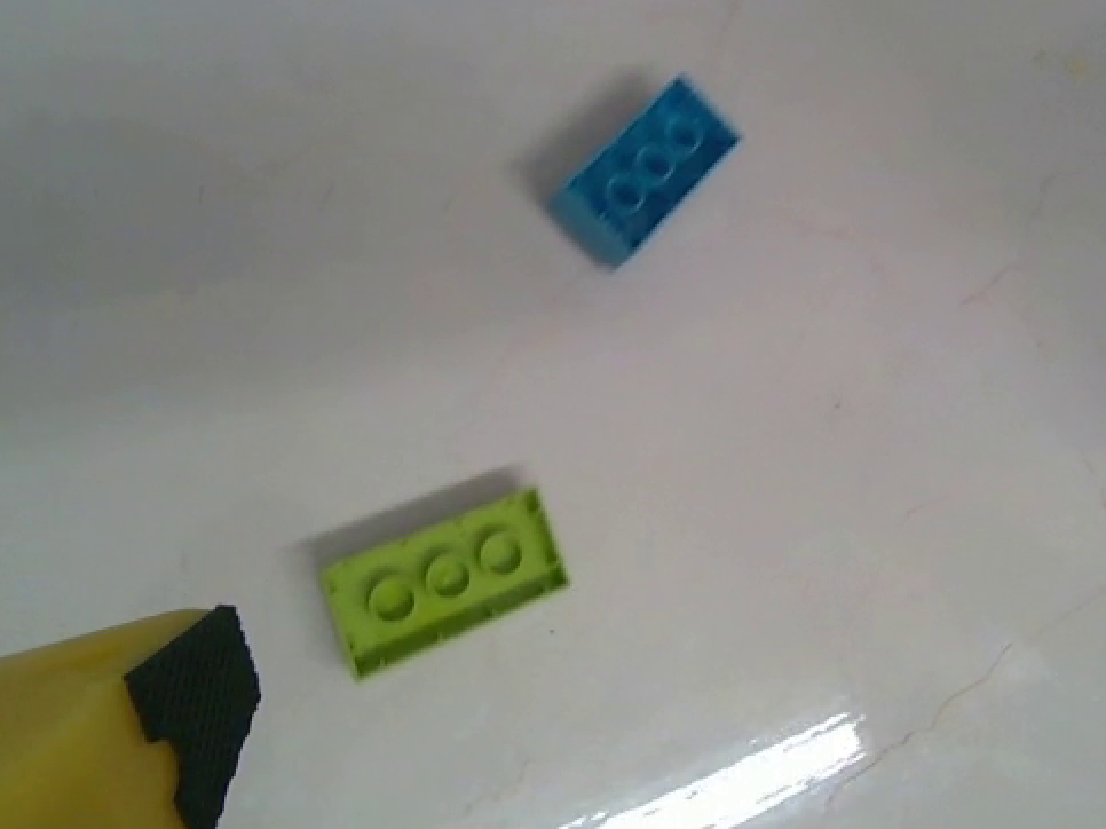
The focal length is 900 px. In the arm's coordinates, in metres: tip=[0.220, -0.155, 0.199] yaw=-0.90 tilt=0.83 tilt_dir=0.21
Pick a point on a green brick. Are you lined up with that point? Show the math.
Green brick: at (415, 591)
Spot straight below the gripper: (414, 603)
Gap right in the image ~ 0.000 m
Gap up in the image ~ 0.003 m
Image right, in the arm's axes = (cos(yaw), sin(yaw)) = (cos(-0.90), sin(-0.90)) = (0.622, -0.783)
Image up, in the arm's axes = (-sin(yaw), cos(yaw)) = (0.783, 0.622)
Move = gap right * image right + gap up * image up = 0.000 * (0.622, -0.783) + 0.003 * (0.783, 0.622) = (0.002, 0.002) m
Target = tip + move = (0.220, -0.155) + (0.002, 0.002) = (0.222, -0.153) m
Length of the move = sqrt(0.002**2 + 0.002**2) = 0.003 m
Lined up (within 0.02 m)? 0.003 < 0.02, so yes
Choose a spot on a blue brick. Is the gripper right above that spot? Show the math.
Blue brick: at (656, 163)
Spot straight below the gripper: (414, 603)
Gap right in the image ~ 0.067 m
Gap up in the image ~ 0.138 m
Image right, in the arm's axes = (cos(yaw), sin(yaw)) = (cos(-0.90), sin(-0.90)) = (0.622, -0.783)
Image up, in the arm's axes = (-sin(yaw), cos(yaw)) = (0.783, 0.622)
Move = gap right * image right + gap up * image up = 0.067 * (0.622, -0.783) + 0.138 * (0.783, 0.622) = (0.150, 0.033) m
Target = tip + move = (0.220, -0.155) + (0.150, 0.033) = (0.370, -0.122) m
Length of the move = sqrt(0.150**2 + 0.033**2) = 0.154 m
Lined up (within 0.02 m)? 0.154 >= 0.02, so no
